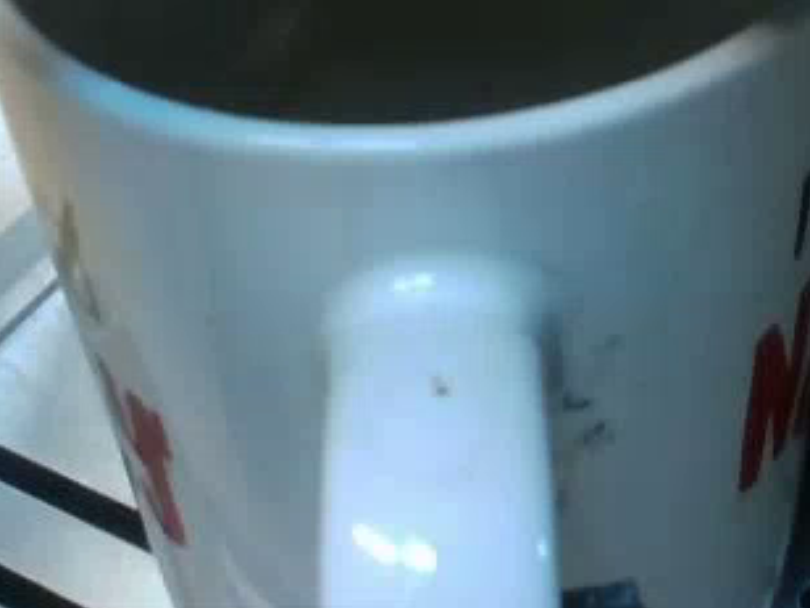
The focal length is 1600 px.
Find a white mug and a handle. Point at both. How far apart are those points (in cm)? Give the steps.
White mug: at (424, 38), depth ≈ 18.8 cm
Handle: at (443, 596), depth ≈ 10.3 cm
Difference in the image plane ≈ 5.3 cm
Depth difference = 18.8 - 10.3 = 8.5 cm
Straight-line distance = √(difference in the image plane² + depth difference²) = √(5.3² + 8.5²) = 10.0 cm
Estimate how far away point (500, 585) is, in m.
0.104
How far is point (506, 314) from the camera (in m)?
0.120
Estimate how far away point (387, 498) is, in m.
0.107
